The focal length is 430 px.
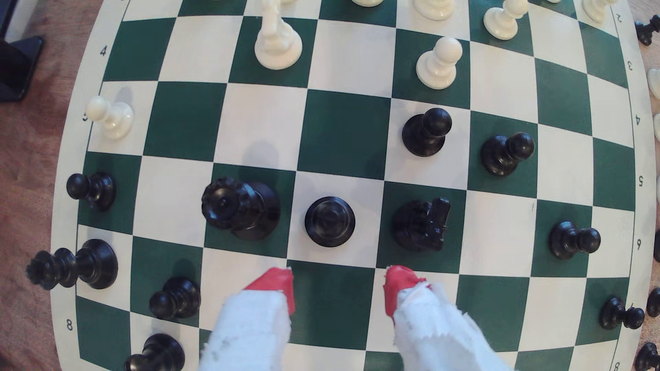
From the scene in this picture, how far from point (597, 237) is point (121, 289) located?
21.9 centimetres

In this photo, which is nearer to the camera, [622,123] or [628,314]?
[628,314]

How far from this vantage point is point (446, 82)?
18.1 cm

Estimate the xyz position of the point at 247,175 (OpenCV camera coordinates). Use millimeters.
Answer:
(-42, -8, 178)

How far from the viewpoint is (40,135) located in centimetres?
17.6

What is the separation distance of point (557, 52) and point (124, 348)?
0.896 ft

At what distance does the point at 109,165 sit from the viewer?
176mm

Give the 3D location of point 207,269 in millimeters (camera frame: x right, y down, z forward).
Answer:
(-61, 33, 174)

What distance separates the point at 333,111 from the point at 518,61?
98 mm

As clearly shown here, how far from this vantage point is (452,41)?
0.518 feet

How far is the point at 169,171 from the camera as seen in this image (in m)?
0.177

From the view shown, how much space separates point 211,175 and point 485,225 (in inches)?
4.83

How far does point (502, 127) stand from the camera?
0.186 metres

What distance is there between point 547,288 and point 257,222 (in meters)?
0.137

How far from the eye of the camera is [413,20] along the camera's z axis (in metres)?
0.189

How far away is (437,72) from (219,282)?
0.132m

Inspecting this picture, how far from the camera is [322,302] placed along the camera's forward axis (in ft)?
0.574

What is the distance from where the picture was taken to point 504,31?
0.185 meters

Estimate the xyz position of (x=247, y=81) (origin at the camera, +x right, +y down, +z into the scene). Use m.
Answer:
(-0.045, -0.051, 0.182)
